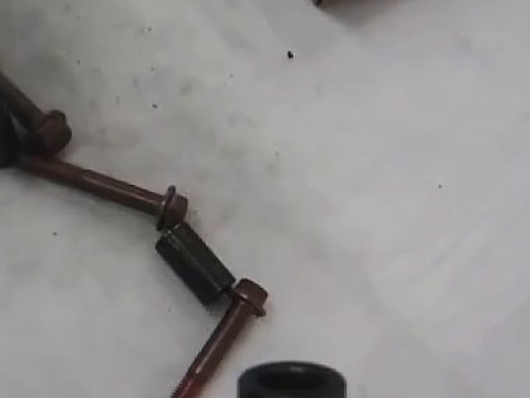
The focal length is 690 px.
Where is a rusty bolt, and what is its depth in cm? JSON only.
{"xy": [169, 208], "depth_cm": 29.8}
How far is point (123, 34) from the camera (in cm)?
32.5
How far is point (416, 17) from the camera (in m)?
0.366
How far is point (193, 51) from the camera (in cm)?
33.1
